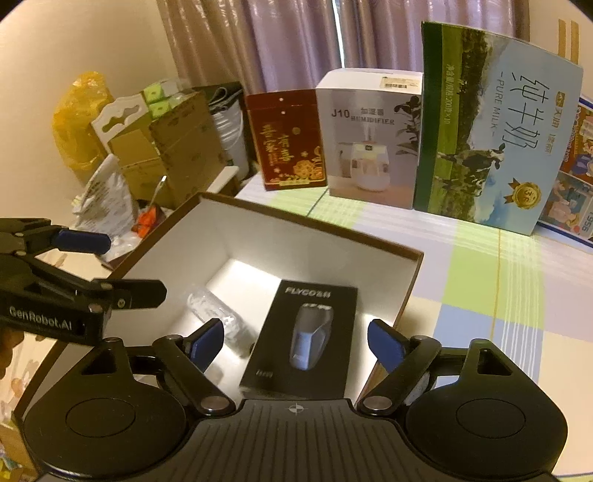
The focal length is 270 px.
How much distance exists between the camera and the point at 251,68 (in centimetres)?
111.6

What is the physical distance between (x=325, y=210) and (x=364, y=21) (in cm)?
97.6

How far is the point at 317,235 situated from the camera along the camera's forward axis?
238 millimetres

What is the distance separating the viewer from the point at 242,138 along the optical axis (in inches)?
53.61

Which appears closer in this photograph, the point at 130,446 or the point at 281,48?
the point at 130,446

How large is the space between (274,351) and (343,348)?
2.17 inches

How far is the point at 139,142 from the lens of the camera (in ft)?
2.64

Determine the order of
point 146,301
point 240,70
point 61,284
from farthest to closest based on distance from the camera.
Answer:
1. point 240,70
2. point 146,301
3. point 61,284

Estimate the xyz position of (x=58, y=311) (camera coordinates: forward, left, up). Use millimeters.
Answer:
(82, 97, -23)

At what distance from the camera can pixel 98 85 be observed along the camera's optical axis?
86.6 centimetres

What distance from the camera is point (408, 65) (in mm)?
887

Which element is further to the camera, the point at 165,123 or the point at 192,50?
the point at 192,50

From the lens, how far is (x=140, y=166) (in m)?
0.88

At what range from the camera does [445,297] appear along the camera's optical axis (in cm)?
28.3

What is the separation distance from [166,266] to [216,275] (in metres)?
0.08

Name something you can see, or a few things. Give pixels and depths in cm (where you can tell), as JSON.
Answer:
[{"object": "clear plastic case", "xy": [213, 310]}, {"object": "black FLYCO shaver box", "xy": [306, 341], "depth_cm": 21.8}]

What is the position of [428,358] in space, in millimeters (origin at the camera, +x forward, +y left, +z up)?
(76, -42, -32)

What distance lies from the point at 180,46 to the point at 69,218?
3.790ft
